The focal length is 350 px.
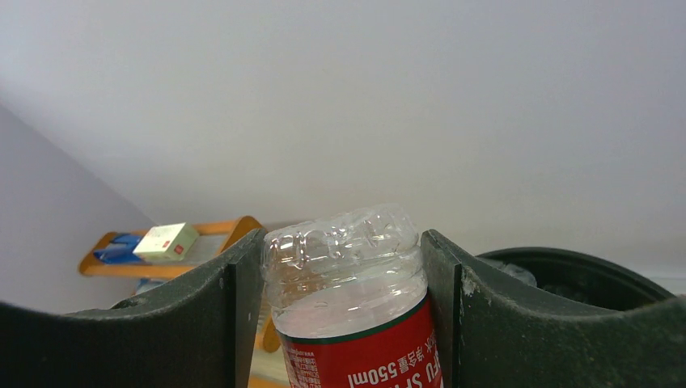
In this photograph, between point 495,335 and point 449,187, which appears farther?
point 449,187

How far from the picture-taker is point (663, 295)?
9.28 inches

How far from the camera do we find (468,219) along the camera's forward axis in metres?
0.501

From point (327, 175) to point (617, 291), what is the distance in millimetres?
365

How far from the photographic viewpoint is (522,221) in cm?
46.9

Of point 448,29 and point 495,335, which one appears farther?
point 448,29

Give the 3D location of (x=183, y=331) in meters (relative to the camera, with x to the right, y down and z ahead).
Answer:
(-0.033, 0.027, 0.070)

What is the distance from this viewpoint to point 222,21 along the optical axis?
14.75 inches

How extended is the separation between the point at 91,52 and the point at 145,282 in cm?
46.2

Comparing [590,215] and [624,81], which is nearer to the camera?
[624,81]

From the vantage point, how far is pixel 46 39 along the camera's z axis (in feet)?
1.589

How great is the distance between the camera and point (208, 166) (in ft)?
1.973

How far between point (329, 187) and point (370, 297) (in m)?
0.434

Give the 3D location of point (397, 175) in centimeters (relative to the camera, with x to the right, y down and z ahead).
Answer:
(6.5, -3.2, 47.2)

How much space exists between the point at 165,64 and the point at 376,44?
0.287 meters

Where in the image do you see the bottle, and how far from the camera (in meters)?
(348, 276), 0.116 meters

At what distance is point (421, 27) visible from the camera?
31.3 centimetres

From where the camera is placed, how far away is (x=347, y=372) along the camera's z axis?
0.104 metres
